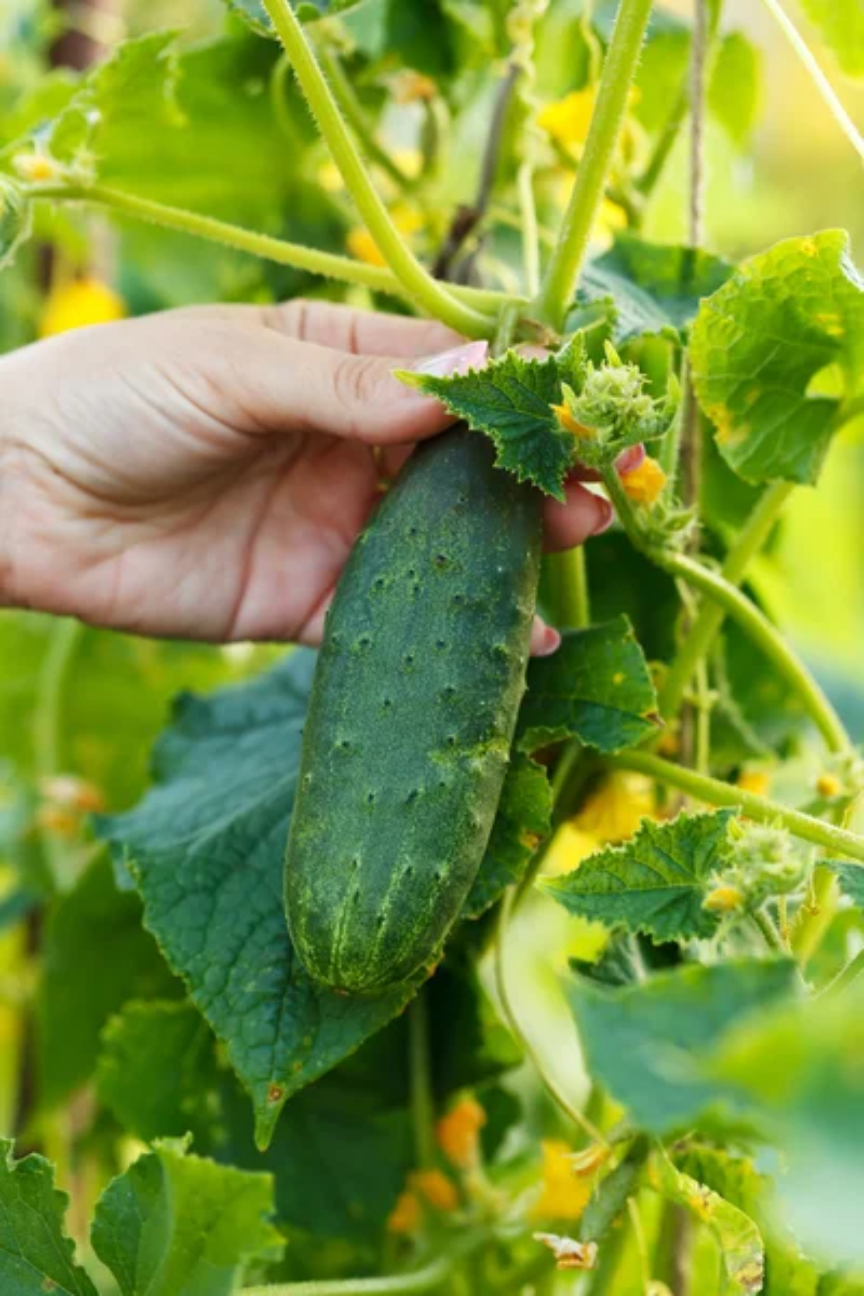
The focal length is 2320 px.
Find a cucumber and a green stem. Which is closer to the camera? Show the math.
Cucumber: pixel (411, 716), depth ~ 54.3 cm
Green stem: pixel (255, 240), depth ~ 62.0 cm
Comparison: 54.3 < 62.0
Closer to the camera: cucumber
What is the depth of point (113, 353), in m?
0.67
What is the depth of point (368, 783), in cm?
53.8
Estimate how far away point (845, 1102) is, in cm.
37.3
